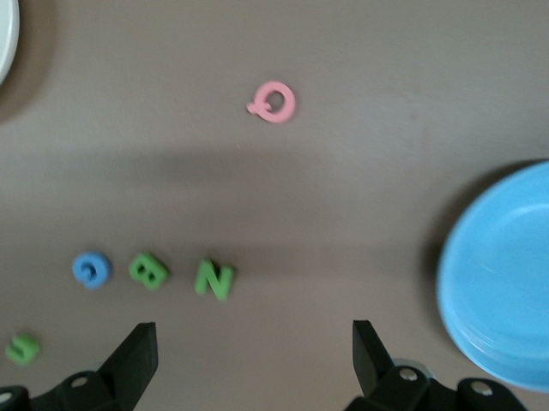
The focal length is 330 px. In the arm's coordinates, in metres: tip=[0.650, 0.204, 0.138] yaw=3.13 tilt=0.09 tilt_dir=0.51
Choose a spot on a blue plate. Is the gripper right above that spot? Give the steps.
Blue plate: pixel (492, 287)
Where the gripper would land: (275, 248)
Gap right in the image ≈ 0.191 m
Gap up in the image ≈ -0.034 m
Image right, in the arm's axes = (cos(yaw), sin(yaw)) = (cos(3.13), sin(3.13)) = (-1.000, 0.012)
Image up, in the arm's axes = (-sin(yaw), cos(yaw)) = (-0.012, -1.000)
Move = gap right · image right + gap up · image up = 0.191 · (-1.000, 0.012) + (-0.034) · (-0.012, -1.000) = (-0.191, 0.036) m
Target = tip + move = (0.650, 0.204) + (-0.191, 0.036) = (0.459, 0.240) m
Distance to move = √((-0.191)² + 0.036²) = 0.194 m
Lined up (within 0.02 m)? 0.194 ≥ 0.02, so no
